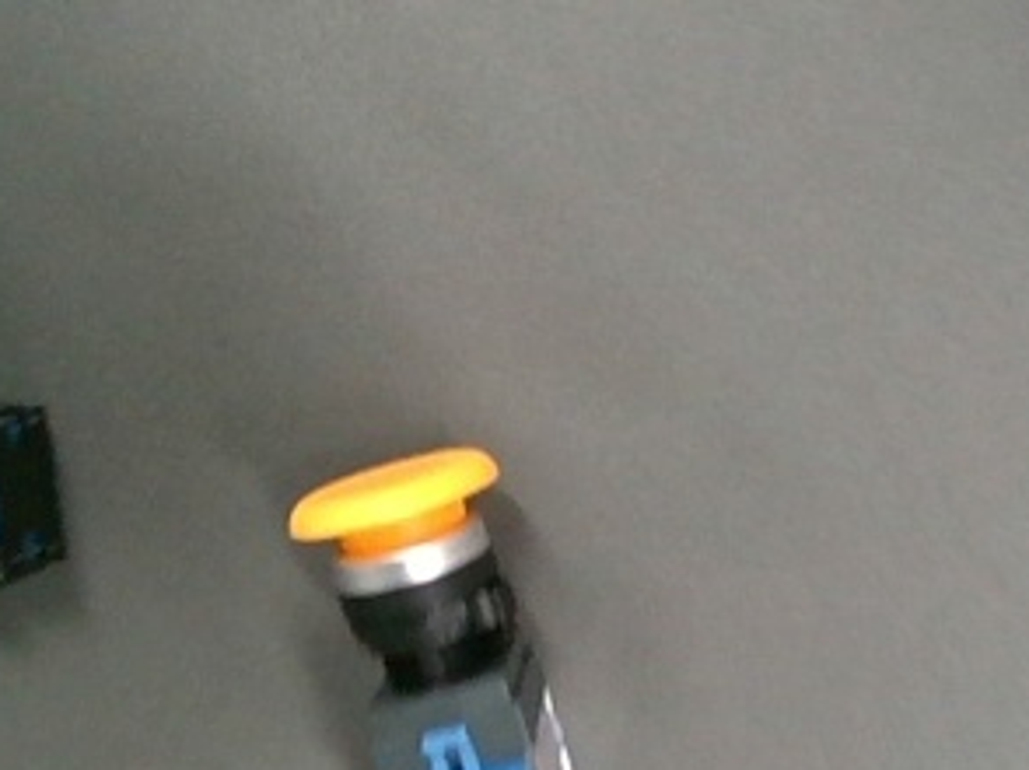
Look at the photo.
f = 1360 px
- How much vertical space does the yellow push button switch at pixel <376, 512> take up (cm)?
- Roughly 3.9 cm
